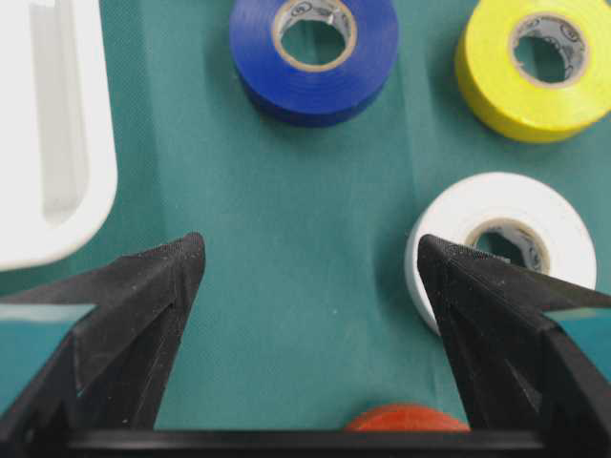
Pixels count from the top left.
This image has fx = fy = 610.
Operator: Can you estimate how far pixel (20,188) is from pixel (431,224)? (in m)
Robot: Around 0.177 m, point to point.
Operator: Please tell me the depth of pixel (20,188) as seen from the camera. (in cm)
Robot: Depth: 26.4 cm.
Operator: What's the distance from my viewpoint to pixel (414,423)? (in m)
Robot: It's roughly 0.238 m from the lens.
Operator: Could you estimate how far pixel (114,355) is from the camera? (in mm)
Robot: Around 103 mm.
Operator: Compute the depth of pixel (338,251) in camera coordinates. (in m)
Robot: 0.266 m, roughly.
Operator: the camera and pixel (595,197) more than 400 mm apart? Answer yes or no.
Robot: No.
